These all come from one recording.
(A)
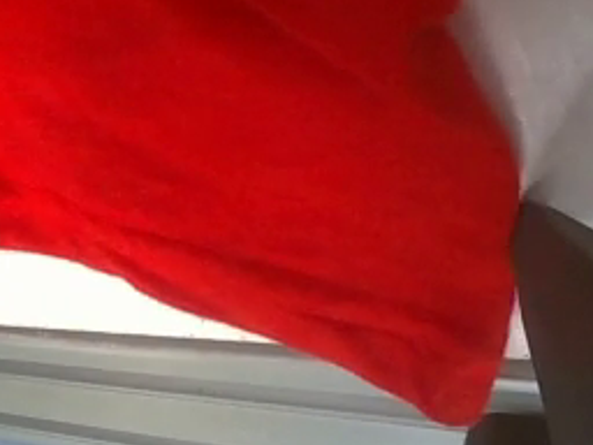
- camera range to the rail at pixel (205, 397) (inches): 9.1
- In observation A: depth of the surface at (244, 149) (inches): 6.2
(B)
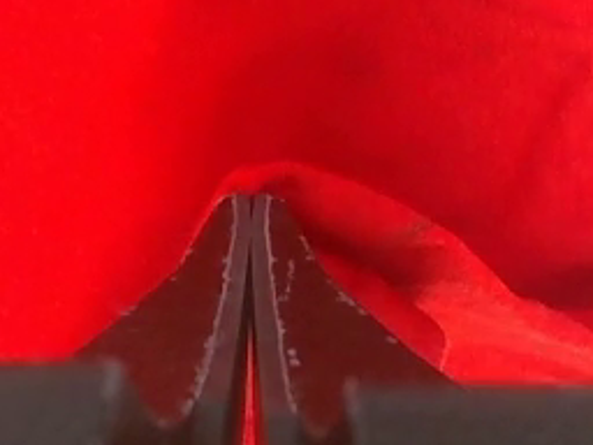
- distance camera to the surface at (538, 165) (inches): 9.6
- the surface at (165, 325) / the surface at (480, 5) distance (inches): 6.5
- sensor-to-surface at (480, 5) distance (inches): 9.1
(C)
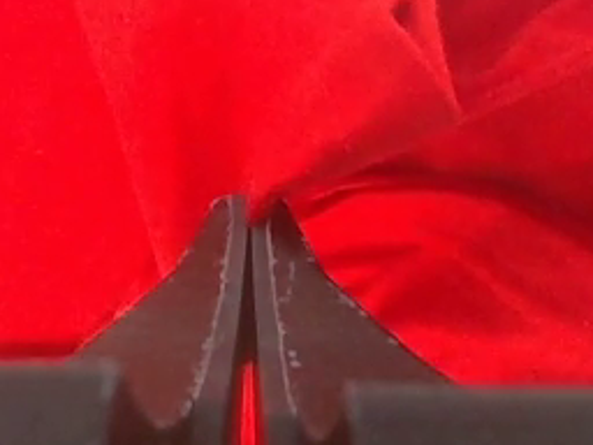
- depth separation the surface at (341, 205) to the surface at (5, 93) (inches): 2.2
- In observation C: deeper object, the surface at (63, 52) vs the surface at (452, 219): surface at (63, 52)
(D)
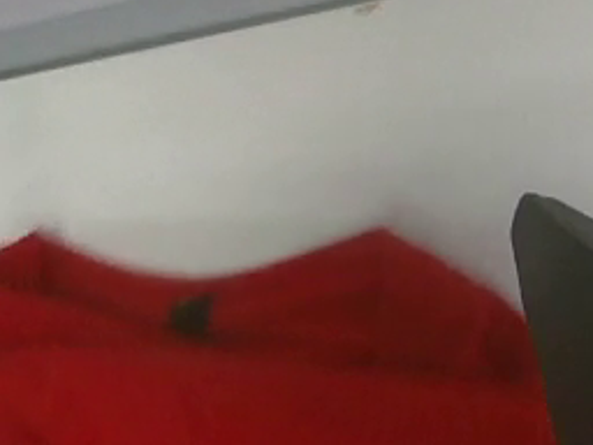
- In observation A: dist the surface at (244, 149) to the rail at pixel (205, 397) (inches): 3.7
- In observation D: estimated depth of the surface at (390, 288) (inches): 13.0
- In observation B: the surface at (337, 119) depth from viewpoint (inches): 9.8
